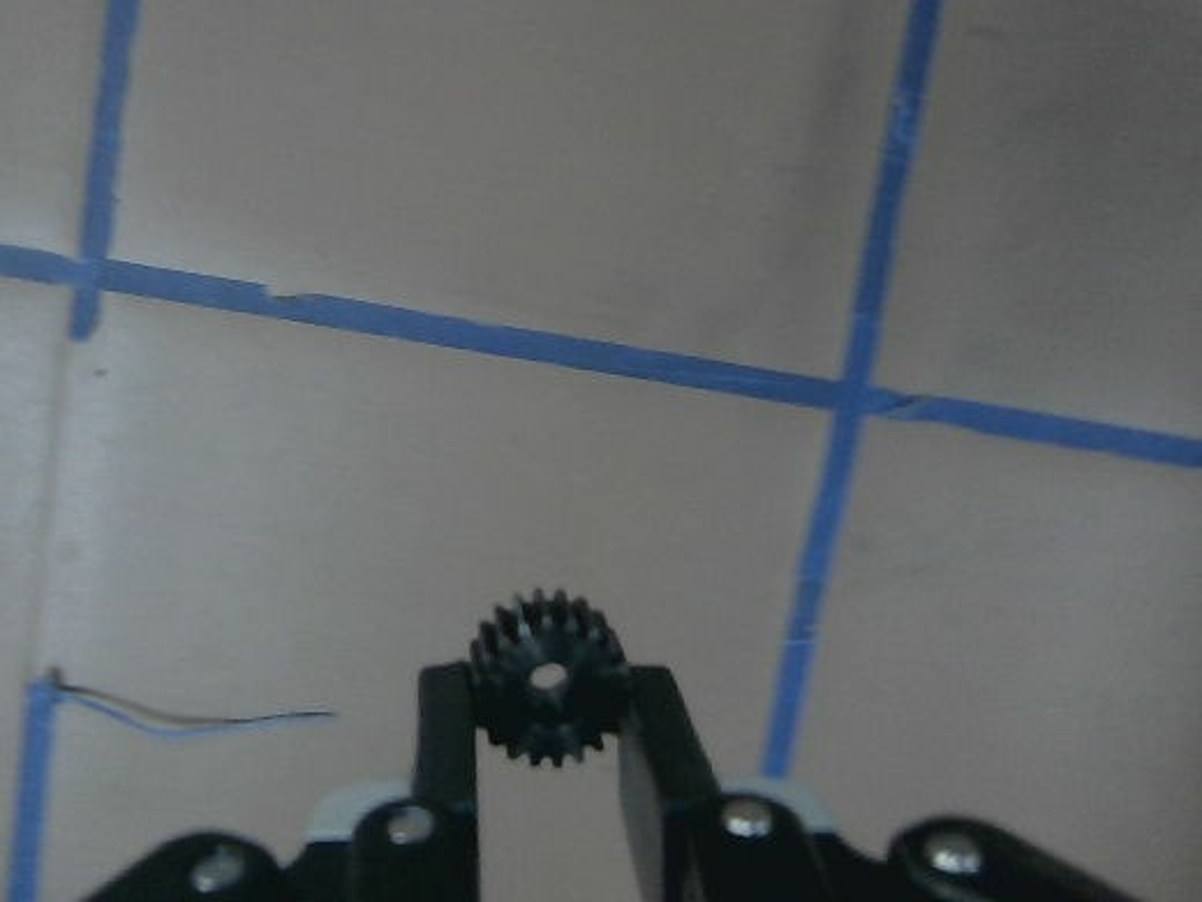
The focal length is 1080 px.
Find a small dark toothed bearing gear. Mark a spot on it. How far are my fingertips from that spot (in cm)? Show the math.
Where the fingertips would meet: at (546, 734), depth ≈ 16.0 cm
Small dark toothed bearing gear: at (525, 683), depth ≈ 15.0 cm
Forward = object depth − fingertip depth = 15.0 − 16.0 = -1.0 cm
Right of the fingertips ≈ -0.4 cm
Down from the fingertips ≈ -1.1 cm
Total distance = √(forward² + right² + down²) = √((-1.0)² + (-0.4)² + (-1.1)²) = 1.5 cm
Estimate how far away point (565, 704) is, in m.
0.147
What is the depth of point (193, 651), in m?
0.357
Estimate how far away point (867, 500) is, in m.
0.354
